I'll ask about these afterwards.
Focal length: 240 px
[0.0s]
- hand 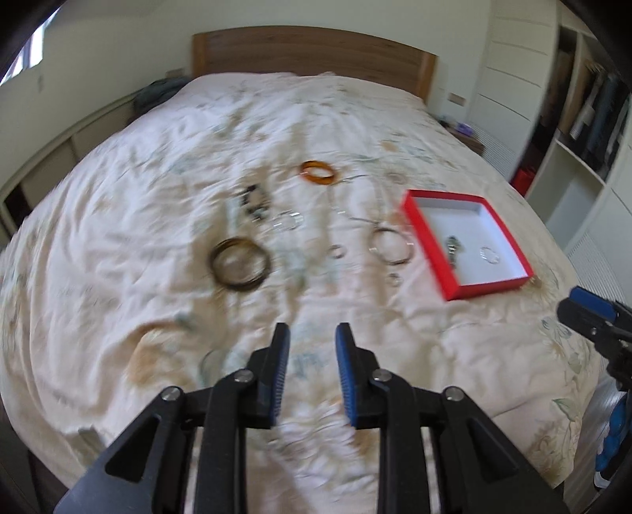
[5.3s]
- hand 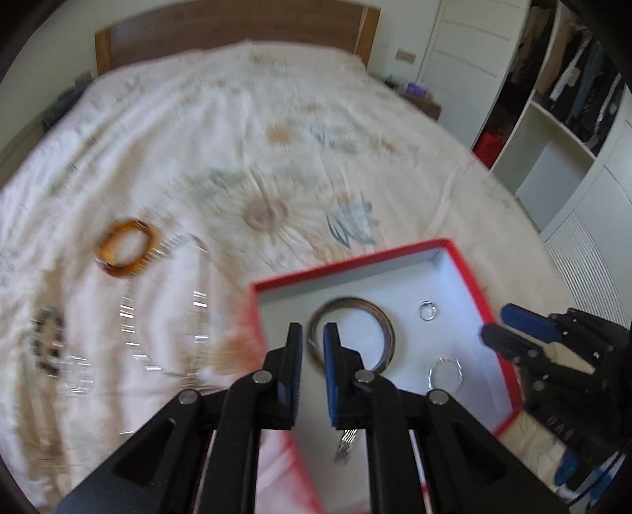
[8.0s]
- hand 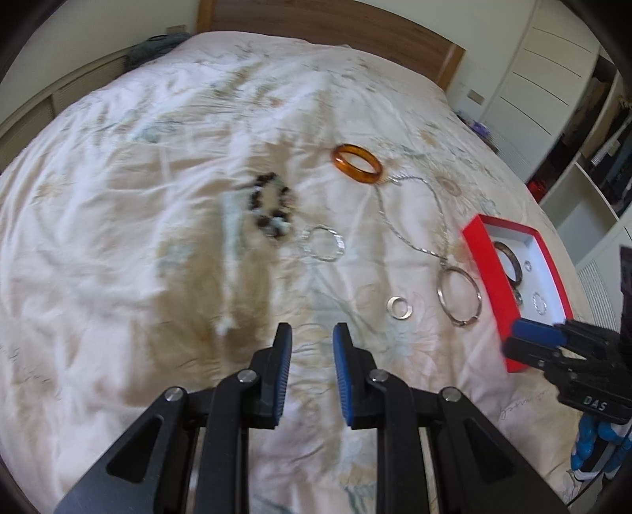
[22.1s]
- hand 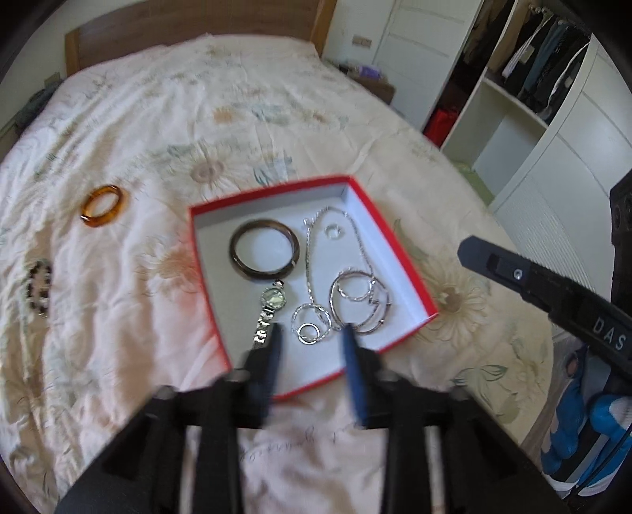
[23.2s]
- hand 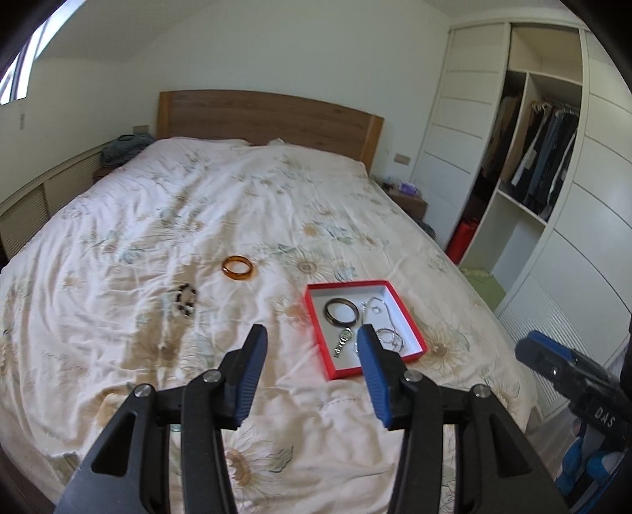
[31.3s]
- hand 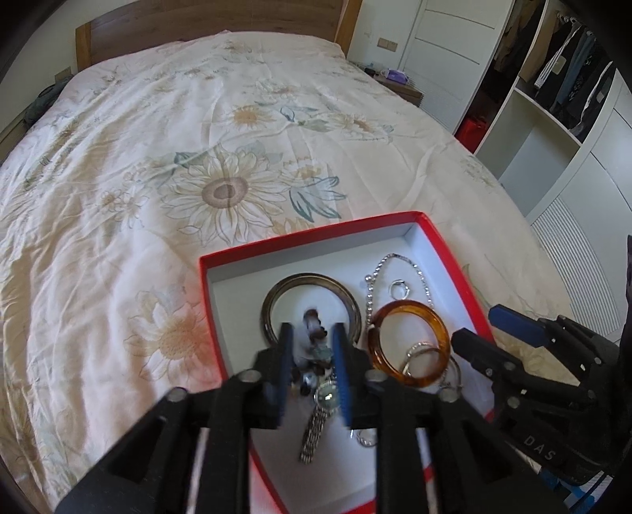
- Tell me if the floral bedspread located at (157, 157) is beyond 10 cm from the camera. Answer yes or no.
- Yes.
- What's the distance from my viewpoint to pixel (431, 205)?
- 28.5 cm.
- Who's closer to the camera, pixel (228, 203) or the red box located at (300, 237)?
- The red box located at (300, 237).
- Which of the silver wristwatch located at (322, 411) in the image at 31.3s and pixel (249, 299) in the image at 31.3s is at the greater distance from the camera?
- Pixel (249, 299) in the image at 31.3s.
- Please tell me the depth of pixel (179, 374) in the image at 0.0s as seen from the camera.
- 17.4 cm.
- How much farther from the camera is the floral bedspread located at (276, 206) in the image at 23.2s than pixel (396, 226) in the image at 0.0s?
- 50.1 cm.
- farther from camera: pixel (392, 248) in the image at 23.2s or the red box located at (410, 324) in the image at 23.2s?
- Pixel (392, 248) in the image at 23.2s.
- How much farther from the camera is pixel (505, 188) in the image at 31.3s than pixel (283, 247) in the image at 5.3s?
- 107.3 cm.
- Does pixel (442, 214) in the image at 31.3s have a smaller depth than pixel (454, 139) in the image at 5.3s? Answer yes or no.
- Yes.
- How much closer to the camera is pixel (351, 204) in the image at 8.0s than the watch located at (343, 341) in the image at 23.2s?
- 19.6 cm.
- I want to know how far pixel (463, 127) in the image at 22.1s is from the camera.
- 113.1 cm.
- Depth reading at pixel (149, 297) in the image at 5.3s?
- 19.5 cm.
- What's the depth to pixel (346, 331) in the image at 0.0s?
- 10.8 cm.
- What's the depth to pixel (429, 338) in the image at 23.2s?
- 49.3 cm.
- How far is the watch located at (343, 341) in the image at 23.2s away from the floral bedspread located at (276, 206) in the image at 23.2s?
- 59.3 cm.
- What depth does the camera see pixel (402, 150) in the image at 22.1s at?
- 43.9 cm.
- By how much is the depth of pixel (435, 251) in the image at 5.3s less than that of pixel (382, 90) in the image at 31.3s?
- 39.6 cm.
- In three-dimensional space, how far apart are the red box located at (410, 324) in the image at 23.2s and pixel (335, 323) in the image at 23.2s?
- 16.2 cm.
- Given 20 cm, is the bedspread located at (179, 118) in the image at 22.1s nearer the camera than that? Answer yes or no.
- No.
